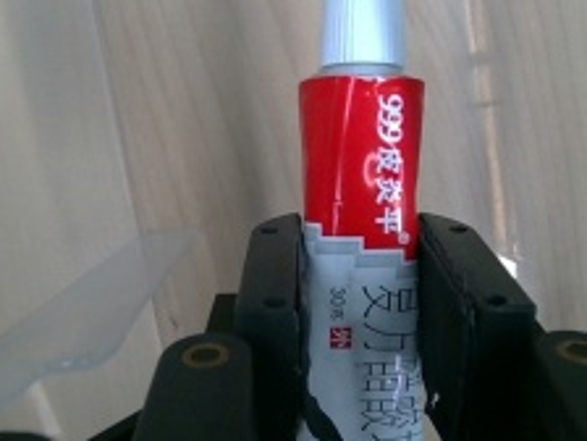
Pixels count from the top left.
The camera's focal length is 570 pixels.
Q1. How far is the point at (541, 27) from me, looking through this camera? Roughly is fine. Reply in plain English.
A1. Around 15 cm.

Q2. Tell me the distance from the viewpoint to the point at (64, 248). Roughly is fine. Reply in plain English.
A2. Close to 15 cm.

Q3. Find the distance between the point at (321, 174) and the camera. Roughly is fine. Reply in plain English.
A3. Close to 9 cm.

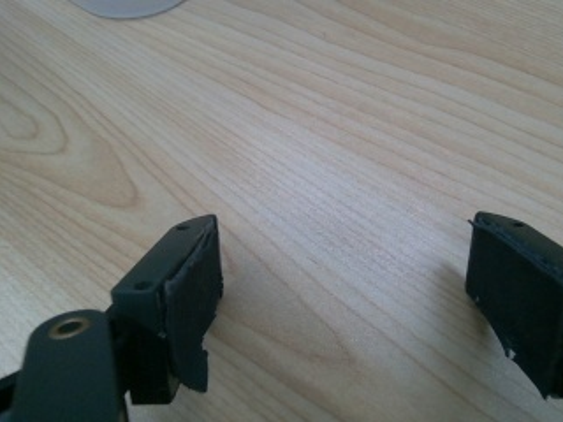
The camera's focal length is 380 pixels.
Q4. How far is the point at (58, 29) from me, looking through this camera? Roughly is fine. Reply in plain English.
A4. Around 17 cm.

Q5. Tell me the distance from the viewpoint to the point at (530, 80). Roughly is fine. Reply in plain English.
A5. Close to 14 cm.

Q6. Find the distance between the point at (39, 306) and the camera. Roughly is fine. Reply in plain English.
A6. Close to 11 cm.

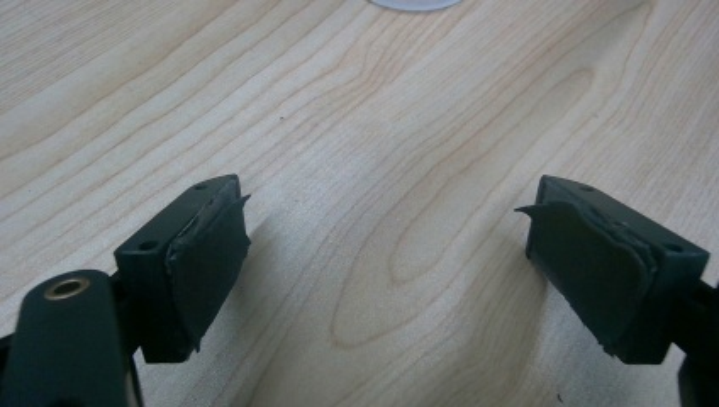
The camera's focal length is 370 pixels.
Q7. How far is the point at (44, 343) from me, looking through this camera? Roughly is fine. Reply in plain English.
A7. Around 5 cm.

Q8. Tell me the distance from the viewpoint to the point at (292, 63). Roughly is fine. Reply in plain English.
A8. Close to 13 cm.

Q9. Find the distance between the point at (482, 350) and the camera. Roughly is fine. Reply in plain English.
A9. Close to 9 cm.

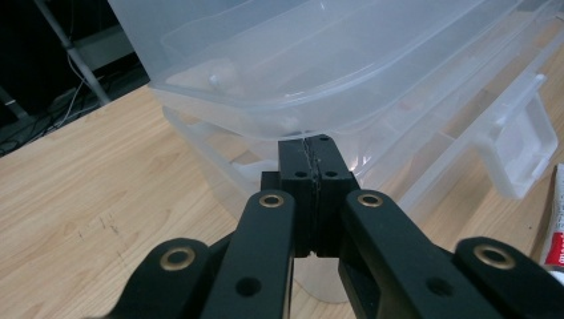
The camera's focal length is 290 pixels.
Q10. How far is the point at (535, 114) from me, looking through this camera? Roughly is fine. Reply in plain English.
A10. Around 20 cm.

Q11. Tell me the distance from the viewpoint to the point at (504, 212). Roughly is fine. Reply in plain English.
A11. Close to 23 cm.

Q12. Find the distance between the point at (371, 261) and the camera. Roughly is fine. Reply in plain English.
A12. Close to 6 cm.

